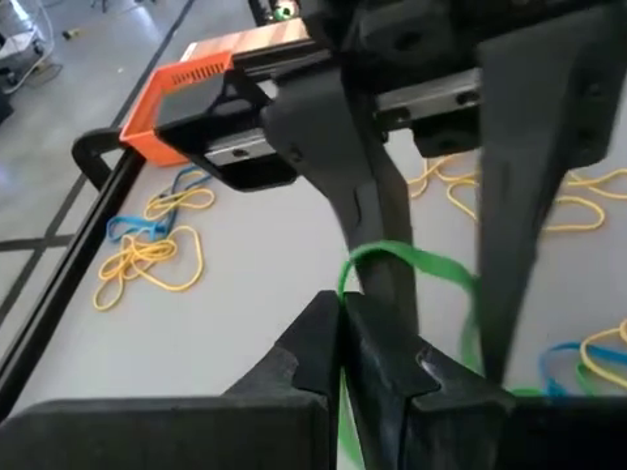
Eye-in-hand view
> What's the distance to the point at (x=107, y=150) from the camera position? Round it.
53 centimetres
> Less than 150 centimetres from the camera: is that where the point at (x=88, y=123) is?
no
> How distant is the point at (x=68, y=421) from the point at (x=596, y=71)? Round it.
12 centimetres
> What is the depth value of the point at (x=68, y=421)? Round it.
3 centimetres
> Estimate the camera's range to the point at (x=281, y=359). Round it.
7 centimetres
